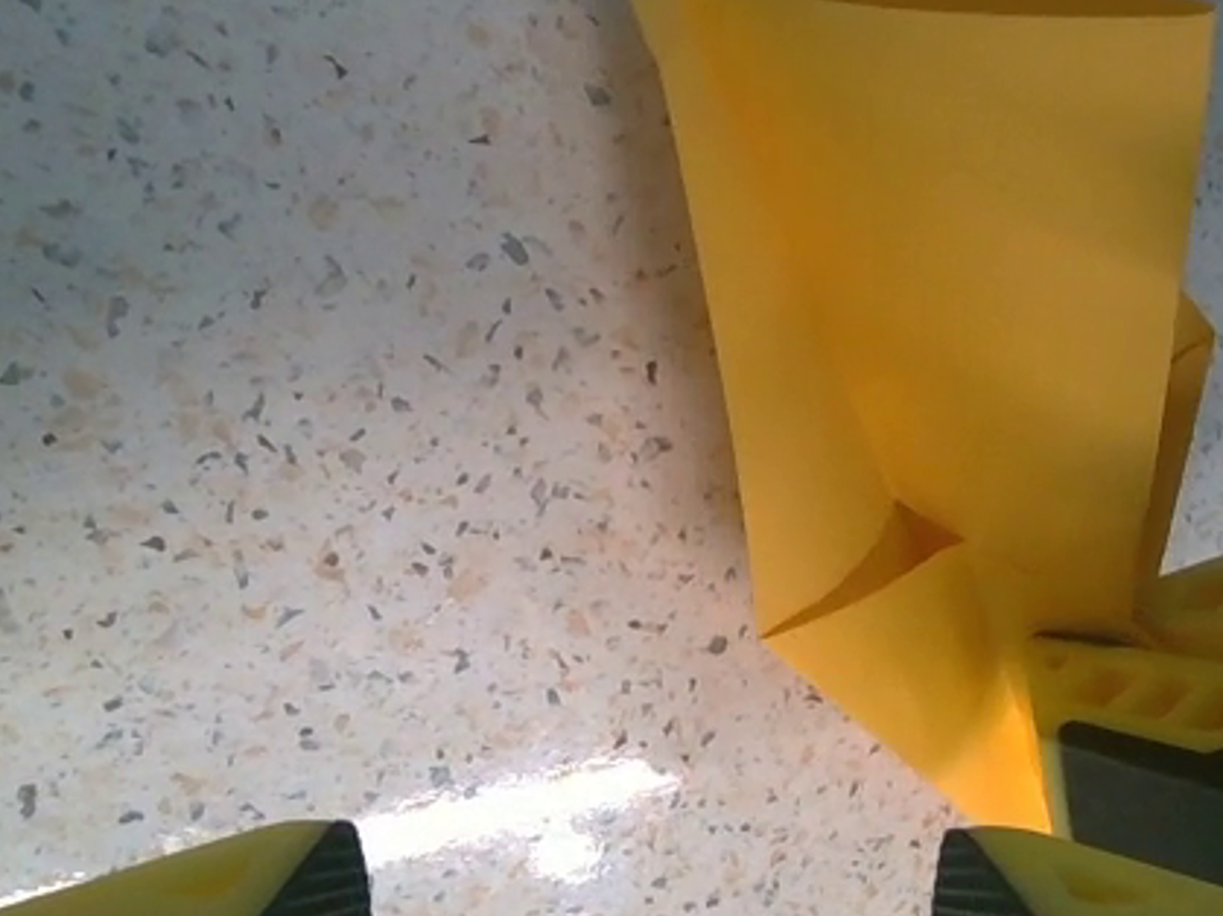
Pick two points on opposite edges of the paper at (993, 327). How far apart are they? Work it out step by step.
True size: about 6.6 cm
Endpoints: (724, 385), (1181, 288)
Apparent size = sqrt((1181 - 724)^2 + (385 - 288)^2) = 467 px
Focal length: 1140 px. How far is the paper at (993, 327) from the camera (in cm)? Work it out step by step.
Distance from the camera = focal length * true size / apparent size = 1140 * 6.6 / 467 = 16.1 cm
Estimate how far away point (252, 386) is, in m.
0.15
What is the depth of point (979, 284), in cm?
16.7
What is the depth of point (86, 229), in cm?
13.8
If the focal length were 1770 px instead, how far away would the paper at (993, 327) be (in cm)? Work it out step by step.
Distance from the camera = focal length * true size / apparent size = 1770 * 6.6 / 467 = 25.0 cm
